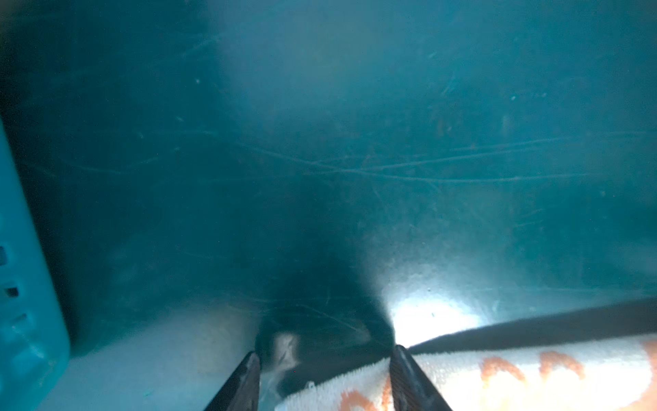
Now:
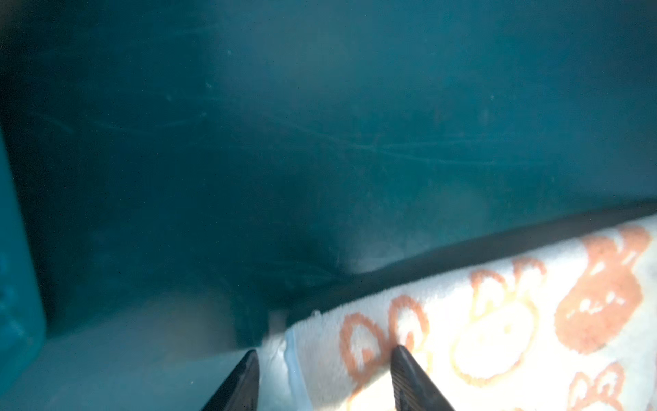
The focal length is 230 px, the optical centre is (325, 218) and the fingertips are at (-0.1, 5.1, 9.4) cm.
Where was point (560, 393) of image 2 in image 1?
out of view
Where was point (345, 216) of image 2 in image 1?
[334, 249]
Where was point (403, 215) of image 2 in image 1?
[403, 245]
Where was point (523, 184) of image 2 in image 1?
[560, 202]
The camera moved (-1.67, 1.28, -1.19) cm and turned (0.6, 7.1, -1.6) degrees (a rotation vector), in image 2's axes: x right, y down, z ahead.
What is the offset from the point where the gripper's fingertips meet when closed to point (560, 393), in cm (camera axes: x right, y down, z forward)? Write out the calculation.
Same point in image 1: out of view, so can't triangulate
Depth by eye ≈ 12.0 cm
Right of the camera ≈ 12.4 cm
Down from the camera ≈ 8.5 cm
Offset = (right, down, depth) - fingertips = (12.4, 8.5, 12.0) - (-0.1, 5.1, 9.4) = (12.5, 3.4, 2.6) cm
Between the fingers? no
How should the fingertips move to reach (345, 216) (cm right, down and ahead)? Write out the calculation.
Same point in image 1: (334, 249)
Lens distortion: small
Without the rotation = (334, 249) rotated by (-0.6, -7.1, 1.6) degrees = (305, 251)
Shift in x = 305 - 345 = -40 px
Pixels from centre = 305 - 325 = -20 px
Depth = (focal length × move right - pixels from centre × move ahead) / shift = (230 × (-1.67) - (-20) × (-1.19)) / (-40) = (-384.1 - 23.8) / (-40) = -407.9 / (-40) = 10.2 cm
Right of the camera = (x - centre x) × depth / focal length = (345 - 325) × 10.2 / 230 = 0.9 cm
Down from the camera = (y - centre y) × depth / focal length = (216 - 218) × 10.2 / 230 = -0.1 cm
Offset = (right, down, depth) - fingertips = (0.9, -0.1, 10.2) - (-0.1, 5.1, 9.4) = (1.0, -5.2, 0.8) cm
Between the fingers? no
